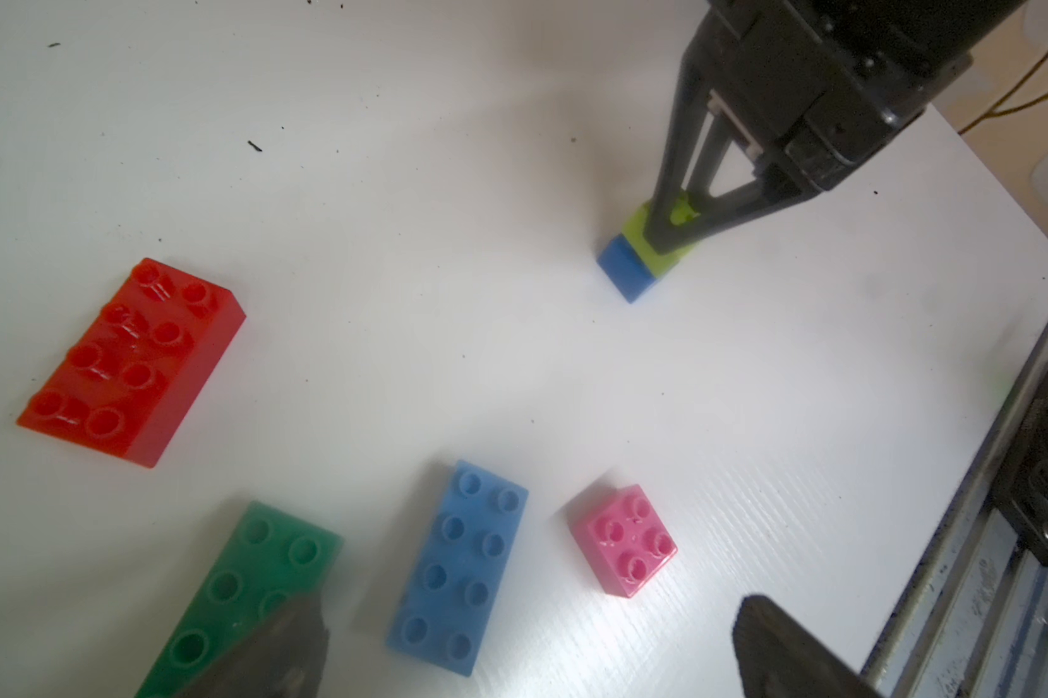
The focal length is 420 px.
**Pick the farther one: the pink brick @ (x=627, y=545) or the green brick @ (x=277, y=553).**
The pink brick

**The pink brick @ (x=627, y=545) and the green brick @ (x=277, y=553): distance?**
0.13 m

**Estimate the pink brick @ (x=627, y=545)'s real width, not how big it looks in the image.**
0.04 m

